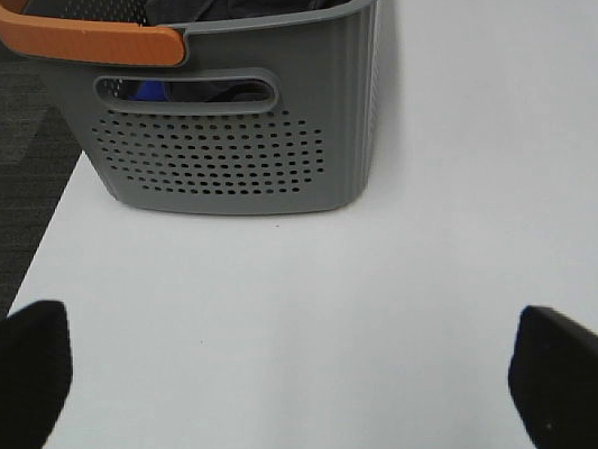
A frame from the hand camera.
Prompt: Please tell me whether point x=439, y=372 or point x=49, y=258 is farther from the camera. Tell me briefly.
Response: Point x=49, y=258 is the more distant one.

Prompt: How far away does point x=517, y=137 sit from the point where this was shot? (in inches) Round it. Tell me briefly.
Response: About 18 inches.

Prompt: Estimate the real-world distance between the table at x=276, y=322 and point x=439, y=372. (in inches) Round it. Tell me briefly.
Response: Around 4 inches.

